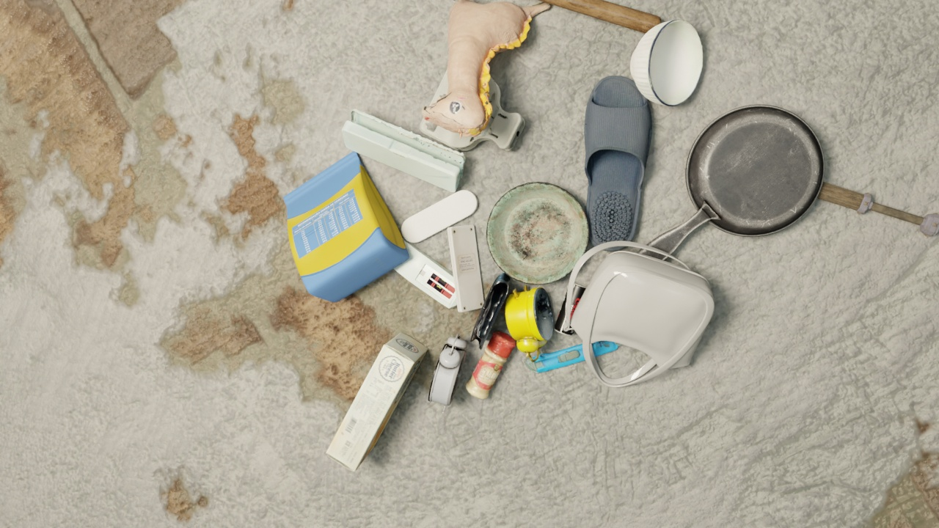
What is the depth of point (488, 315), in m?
1.03
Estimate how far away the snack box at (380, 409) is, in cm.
108.8
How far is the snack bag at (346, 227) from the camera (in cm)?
109.0
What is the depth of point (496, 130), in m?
1.00
